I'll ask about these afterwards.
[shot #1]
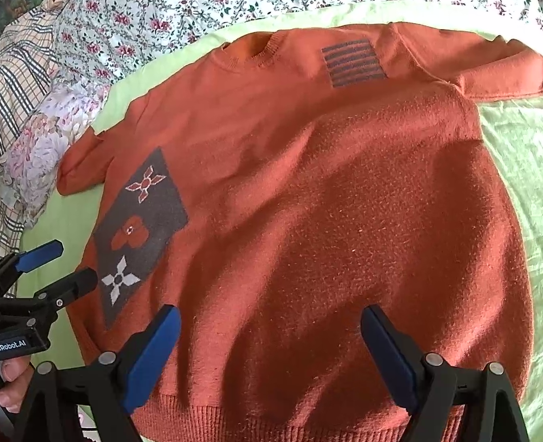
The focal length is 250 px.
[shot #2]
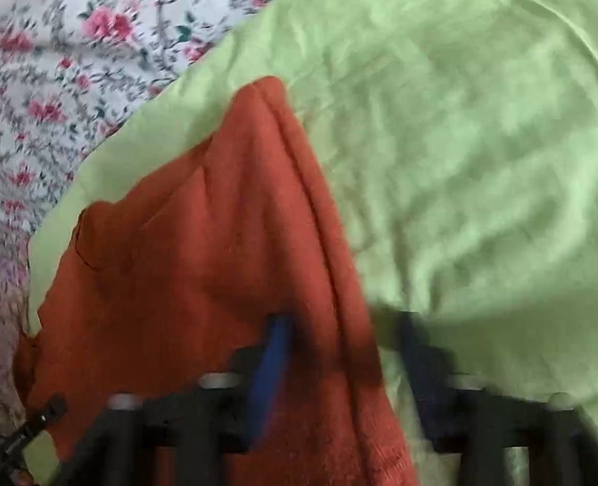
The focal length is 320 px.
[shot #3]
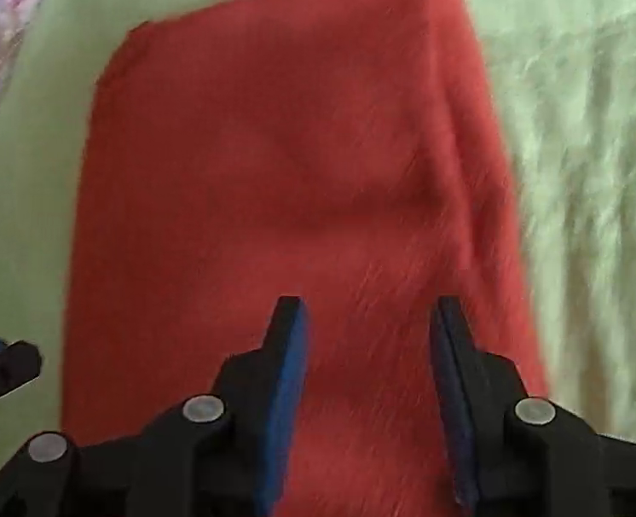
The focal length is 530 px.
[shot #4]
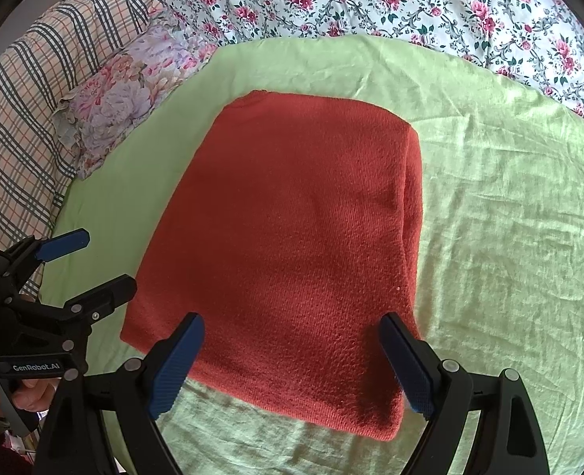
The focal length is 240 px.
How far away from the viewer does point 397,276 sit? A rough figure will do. Close to 0.14 m.
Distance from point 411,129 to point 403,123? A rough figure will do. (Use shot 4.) Looks like 0.01 m.
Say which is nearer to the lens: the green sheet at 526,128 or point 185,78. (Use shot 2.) The green sheet at 526,128 is nearer the lens.
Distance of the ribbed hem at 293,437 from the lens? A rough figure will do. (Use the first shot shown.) The camera is 0.11 m from the ribbed hem at 293,437.
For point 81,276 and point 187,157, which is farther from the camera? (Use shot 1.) Point 187,157 is further away.
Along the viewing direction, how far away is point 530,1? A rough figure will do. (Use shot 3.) Estimated at 0.20 m.
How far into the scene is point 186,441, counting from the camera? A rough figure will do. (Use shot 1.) The camera is 0.13 m from point 186,441.
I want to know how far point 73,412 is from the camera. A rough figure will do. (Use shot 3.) 0.24 m from the camera.
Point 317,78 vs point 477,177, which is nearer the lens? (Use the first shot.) Point 477,177 is nearer.
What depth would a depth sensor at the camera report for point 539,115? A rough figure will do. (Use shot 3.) Maybe 0.19 m.
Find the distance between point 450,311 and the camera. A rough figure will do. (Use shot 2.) About 0.10 m from the camera.
